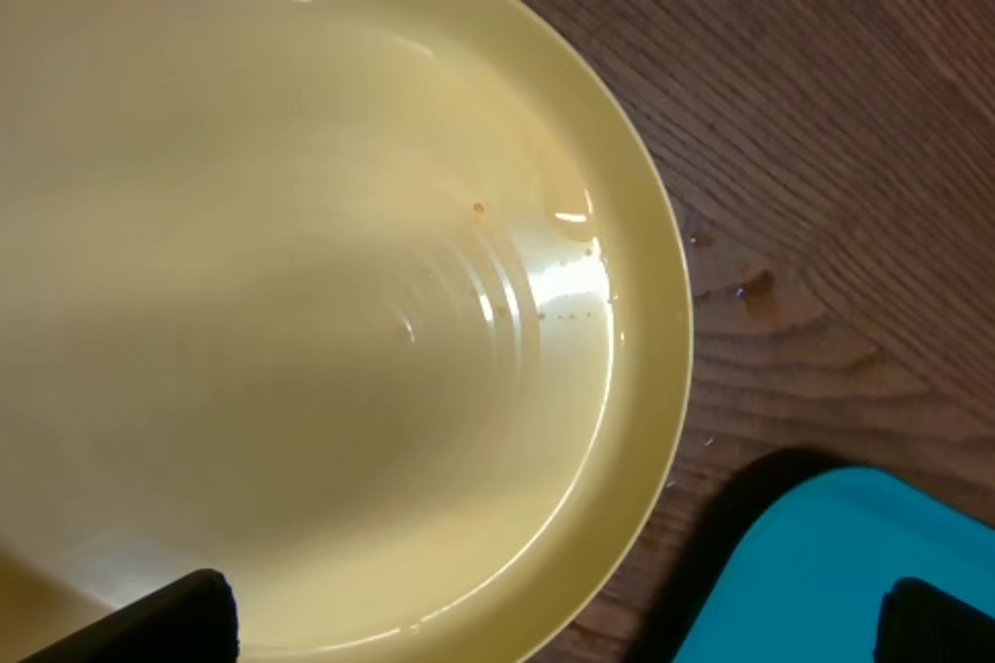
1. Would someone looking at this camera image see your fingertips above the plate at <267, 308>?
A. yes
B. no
B
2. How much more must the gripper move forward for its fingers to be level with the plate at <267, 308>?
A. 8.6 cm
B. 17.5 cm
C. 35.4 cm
A
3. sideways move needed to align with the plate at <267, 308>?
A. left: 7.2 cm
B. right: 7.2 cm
A
